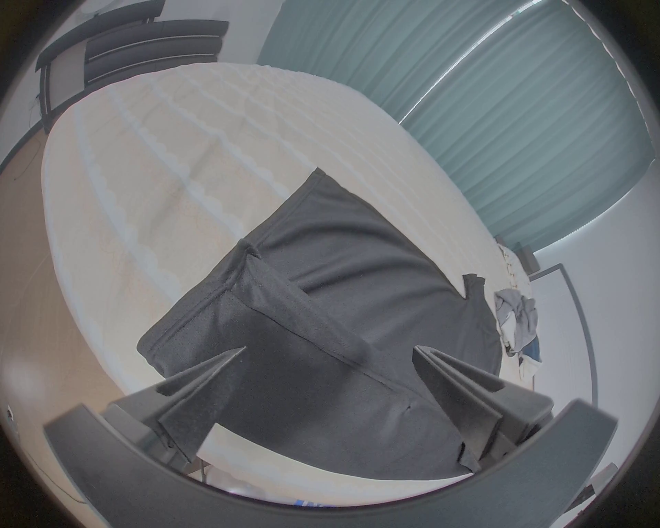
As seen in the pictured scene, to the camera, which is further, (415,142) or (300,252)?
(415,142)

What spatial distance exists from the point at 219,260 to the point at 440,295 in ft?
1.04

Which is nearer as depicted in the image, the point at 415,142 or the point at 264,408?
the point at 264,408

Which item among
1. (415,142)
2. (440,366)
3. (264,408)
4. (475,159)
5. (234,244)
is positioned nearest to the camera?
(440,366)

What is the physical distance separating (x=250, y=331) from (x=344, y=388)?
0.303 feet

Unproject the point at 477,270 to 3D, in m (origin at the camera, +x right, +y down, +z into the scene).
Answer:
(0.466, 0.020, 0.460)

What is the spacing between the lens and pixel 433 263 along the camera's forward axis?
29.4 cm

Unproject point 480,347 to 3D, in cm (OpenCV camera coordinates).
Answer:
(33.2, 18.3, 29.6)

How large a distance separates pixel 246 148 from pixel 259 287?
18.8 centimetres

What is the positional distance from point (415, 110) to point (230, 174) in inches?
62.44

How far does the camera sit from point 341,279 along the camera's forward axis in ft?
0.59

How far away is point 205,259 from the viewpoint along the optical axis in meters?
0.13

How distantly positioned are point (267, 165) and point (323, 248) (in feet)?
0.43

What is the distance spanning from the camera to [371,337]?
0.17m

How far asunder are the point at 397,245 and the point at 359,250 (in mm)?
82

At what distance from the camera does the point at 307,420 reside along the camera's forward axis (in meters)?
0.11

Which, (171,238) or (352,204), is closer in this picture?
(171,238)

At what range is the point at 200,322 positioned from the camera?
0.10 m

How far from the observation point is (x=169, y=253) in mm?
114

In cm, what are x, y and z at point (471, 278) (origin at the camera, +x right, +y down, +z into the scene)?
(34.3, 3.4, 35.8)

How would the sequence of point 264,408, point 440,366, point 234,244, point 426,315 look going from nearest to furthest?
point 440,366, point 264,408, point 234,244, point 426,315

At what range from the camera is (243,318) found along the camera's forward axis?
122 mm

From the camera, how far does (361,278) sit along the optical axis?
0.642ft
